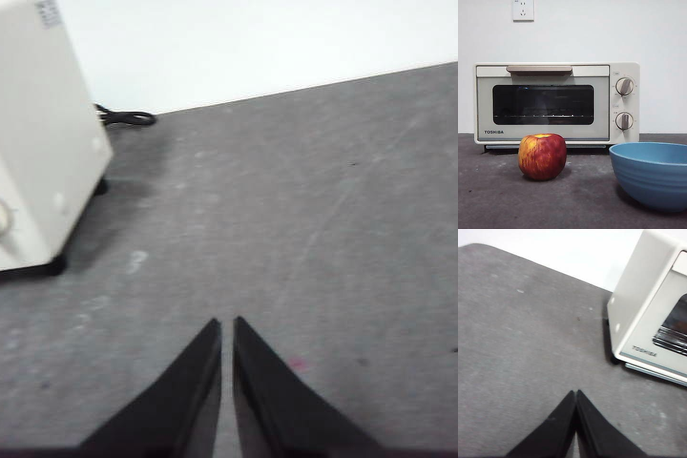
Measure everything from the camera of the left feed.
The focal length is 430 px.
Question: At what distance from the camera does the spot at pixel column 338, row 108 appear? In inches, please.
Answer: about 23.2 inches

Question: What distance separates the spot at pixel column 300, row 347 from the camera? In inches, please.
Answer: about 10.4 inches

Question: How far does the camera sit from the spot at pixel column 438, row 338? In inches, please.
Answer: about 10.0 inches

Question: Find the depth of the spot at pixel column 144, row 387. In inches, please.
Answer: about 10.2 inches

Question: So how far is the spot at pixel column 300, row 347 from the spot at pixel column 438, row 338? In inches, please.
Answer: about 3.1 inches

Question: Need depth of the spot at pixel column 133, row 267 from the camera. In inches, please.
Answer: about 14.3 inches

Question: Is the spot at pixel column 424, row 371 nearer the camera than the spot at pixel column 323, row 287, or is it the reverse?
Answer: the spot at pixel column 424, row 371

